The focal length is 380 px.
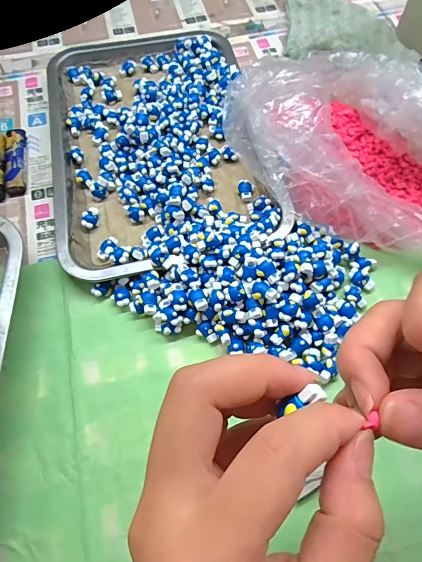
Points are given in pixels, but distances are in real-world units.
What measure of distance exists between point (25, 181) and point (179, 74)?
8.43 inches

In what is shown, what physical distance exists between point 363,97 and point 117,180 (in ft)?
0.843

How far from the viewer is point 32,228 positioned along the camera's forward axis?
0.358 meters

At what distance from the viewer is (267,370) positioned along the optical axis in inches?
5.10

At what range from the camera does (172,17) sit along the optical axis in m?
0.507

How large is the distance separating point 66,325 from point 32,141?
0.220 m

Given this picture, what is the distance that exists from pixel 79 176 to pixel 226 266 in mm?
181

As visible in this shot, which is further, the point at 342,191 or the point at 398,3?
the point at 398,3

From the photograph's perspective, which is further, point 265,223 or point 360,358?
point 265,223

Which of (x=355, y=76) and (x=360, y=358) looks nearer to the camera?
(x=360, y=358)

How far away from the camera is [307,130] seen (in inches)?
11.88

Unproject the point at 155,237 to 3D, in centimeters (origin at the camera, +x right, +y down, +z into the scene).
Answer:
(-5.1, -3.9, 34.2)

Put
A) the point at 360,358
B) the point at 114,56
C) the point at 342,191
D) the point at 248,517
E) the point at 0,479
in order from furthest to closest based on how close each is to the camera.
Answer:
the point at 114,56 → the point at 342,191 → the point at 0,479 → the point at 360,358 → the point at 248,517

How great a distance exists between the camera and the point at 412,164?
363 millimetres

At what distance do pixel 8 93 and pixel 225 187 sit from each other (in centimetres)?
28.6

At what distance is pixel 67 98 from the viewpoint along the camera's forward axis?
1.400ft

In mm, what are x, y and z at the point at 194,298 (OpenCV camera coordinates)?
(-13, 14, 294)

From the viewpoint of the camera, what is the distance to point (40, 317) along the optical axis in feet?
1.045

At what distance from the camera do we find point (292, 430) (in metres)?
0.113

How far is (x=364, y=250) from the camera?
0.344m

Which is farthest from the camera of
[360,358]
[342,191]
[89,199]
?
[89,199]

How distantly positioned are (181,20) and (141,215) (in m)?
0.326

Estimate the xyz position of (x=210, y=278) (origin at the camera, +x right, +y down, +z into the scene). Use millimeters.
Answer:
(0, -2, 305)
